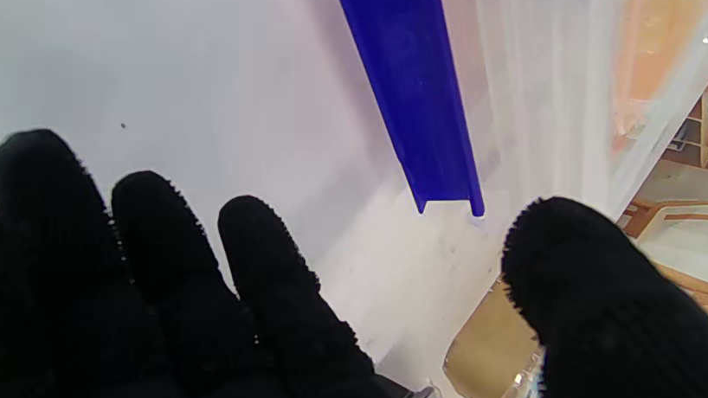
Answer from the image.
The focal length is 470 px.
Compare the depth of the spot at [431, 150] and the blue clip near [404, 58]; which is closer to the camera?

The blue clip near [404, 58] is the nearer one.

